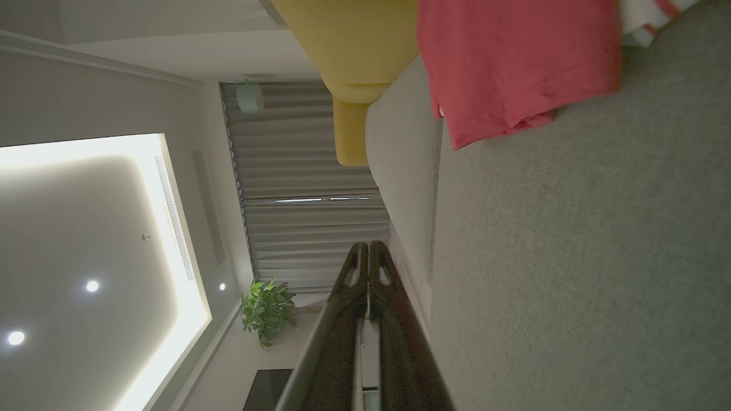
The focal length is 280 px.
### For my depth test, please say which of the point at 628,75 and the point at 239,265 is the farther object.
A) the point at 628,75
B) the point at 239,265
B)

### Which object lies further away from the lens, the point at 301,61 or the point at 666,216?
A) the point at 666,216
B) the point at 301,61
B)

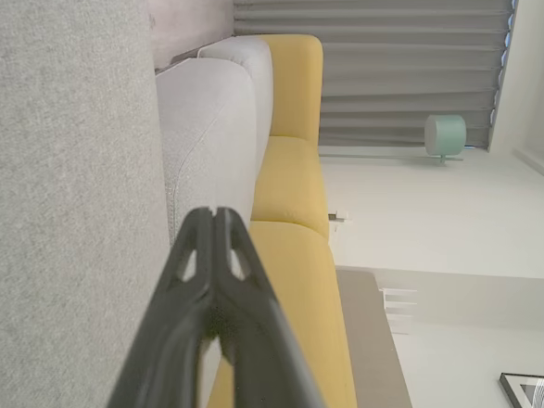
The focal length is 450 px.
### For my depth test, please say which of the point at 83,32 and the point at 306,260 is the farther object.
A) the point at 306,260
B) the point at 83,32
A)

### Which object lies further away from the lens, the point at 65,402 or the point at 350,390?
A) the point at 350,390
B) the point at 65,402
A)

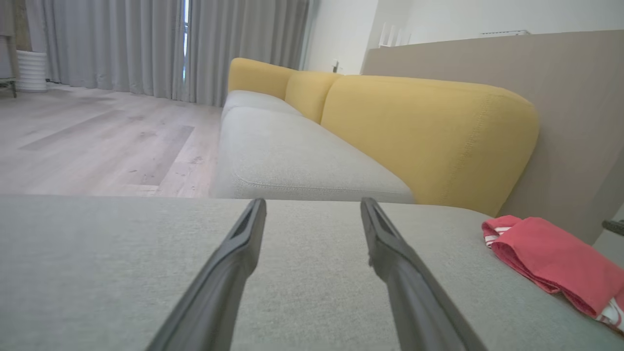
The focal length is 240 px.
### For my depth test, please say which of the point at 376,105 and the point at 58,13 is the farther object.
A) the point at 376,105
B) the point at 58,13
B)

### Which object lies further away from the lens, the point at 206,31 or the point at 404,19?
A) the point at 404,19
B) the point at 206,31
B)

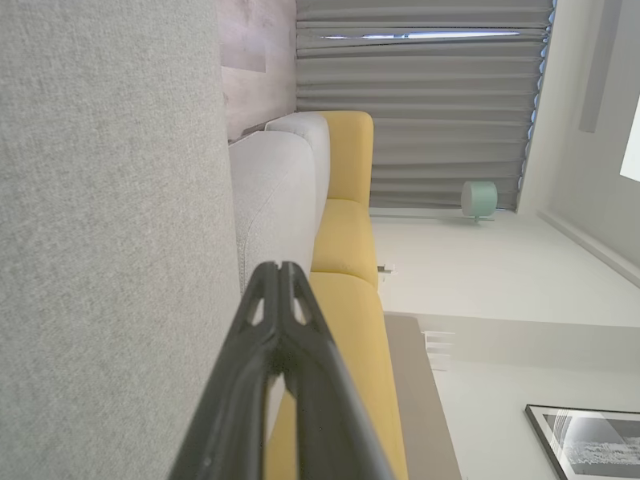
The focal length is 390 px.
### For my depth test, please say which of the point at 527,323 and the point at 589,125 is the farther object.
A) the point at 589,125
B) the point at 527,323
A)

### Which object lies further away from the lens, the point at 520,56 or the point at 271,11?
A) the point at 520,56
B) the point at 271,11
A)

